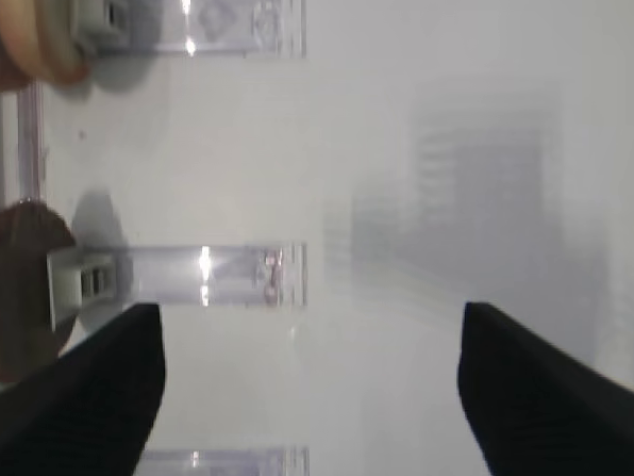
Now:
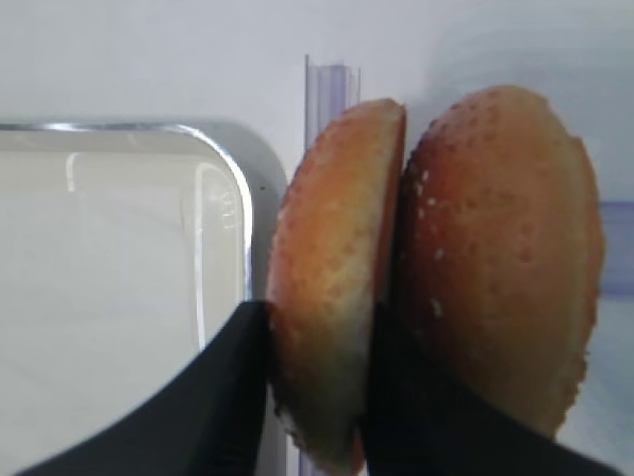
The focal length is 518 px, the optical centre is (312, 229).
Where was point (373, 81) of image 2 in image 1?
out of view
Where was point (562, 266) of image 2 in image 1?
out of view
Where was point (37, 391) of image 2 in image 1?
out of view
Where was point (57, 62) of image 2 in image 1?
out of view
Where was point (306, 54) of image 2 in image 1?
out of view
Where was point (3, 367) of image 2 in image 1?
out of view
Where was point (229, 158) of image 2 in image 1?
out of view
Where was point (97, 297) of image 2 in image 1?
out of view
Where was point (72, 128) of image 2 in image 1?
out of view
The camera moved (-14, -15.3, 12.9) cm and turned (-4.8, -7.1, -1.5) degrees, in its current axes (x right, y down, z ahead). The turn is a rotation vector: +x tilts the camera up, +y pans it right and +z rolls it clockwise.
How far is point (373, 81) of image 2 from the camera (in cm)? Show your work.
In image 1: out of view, so can't triangulate
Depth by eye ≈ 19.0 cm
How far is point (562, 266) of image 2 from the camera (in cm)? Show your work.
In image 1: out of view, so can't triangulate
Depth by eye ≈ 9.7 cm
